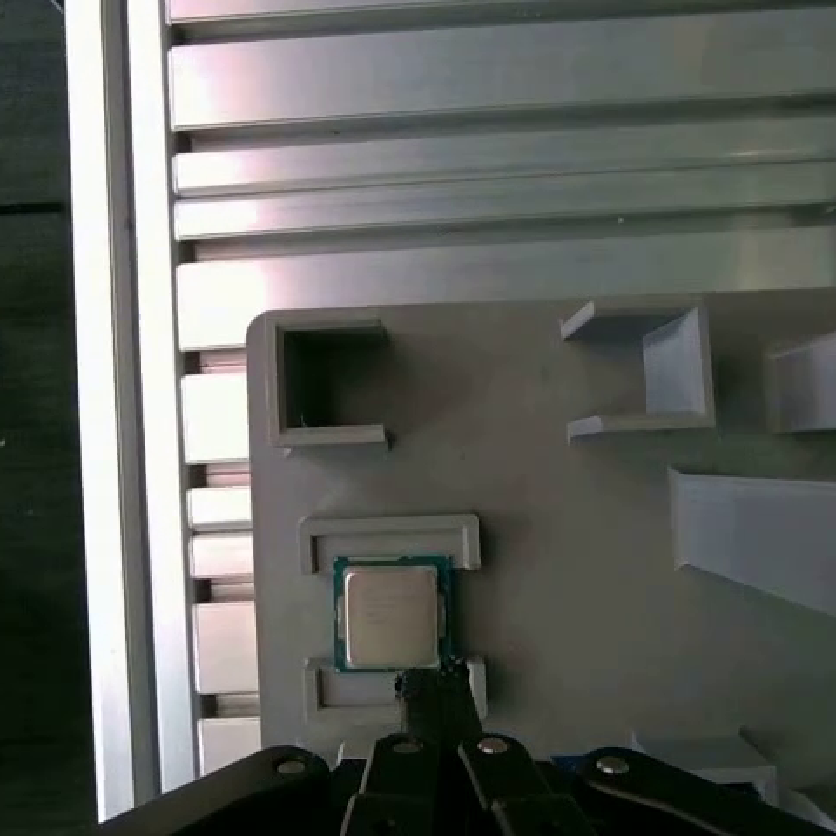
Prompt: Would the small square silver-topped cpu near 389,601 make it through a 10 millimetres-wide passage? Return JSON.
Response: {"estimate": false}

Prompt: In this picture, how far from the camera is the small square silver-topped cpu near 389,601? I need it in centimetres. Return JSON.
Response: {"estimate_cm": 21.9}

